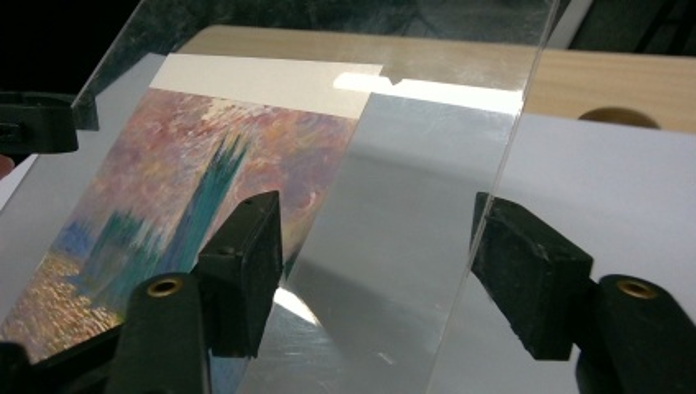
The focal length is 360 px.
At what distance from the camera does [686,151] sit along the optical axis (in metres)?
0.20

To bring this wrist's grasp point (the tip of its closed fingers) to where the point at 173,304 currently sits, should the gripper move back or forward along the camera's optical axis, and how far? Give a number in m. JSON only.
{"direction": "back", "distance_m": 0.053}

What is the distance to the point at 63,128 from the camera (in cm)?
18.7

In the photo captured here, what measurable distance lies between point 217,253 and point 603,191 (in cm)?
21.2

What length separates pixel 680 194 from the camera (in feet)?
0.60

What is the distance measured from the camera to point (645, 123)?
23.4 cm

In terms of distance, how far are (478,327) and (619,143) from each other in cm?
14.2

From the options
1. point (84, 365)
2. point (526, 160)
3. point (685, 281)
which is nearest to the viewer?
point (84, 365)

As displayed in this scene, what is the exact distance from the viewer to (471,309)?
0.598ft

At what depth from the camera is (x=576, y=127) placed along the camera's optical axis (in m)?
0.23

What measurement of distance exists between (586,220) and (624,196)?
26mm

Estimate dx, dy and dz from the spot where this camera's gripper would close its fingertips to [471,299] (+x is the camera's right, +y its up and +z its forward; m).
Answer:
(0.056, -0.047, 0.073)

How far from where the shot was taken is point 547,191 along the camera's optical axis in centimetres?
20.8

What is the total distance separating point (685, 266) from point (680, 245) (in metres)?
0.01

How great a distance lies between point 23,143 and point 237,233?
0.18 m

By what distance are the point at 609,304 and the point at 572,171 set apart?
0.585 ft

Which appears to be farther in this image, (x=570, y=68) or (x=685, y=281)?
(x=570, y=68)

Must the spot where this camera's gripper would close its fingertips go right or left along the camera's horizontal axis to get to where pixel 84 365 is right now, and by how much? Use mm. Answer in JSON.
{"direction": "left", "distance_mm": 52}

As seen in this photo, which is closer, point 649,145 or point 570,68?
point 649,145

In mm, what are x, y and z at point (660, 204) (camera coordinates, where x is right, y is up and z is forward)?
(163, -4, 184)

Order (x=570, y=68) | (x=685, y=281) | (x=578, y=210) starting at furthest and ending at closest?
(x=570, y=68) → (x=578, y=210) → (x=685, y=281)

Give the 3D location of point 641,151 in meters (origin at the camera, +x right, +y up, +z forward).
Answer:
(0.170, 0.026, 0.205)

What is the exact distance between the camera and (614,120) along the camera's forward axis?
0.807ft

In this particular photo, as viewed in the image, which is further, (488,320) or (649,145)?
(649,145)

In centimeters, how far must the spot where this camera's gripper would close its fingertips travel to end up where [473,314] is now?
10.3

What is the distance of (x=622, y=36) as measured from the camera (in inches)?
43.26

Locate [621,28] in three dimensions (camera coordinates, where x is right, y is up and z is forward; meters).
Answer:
(0.869, 0.533, 1.124)
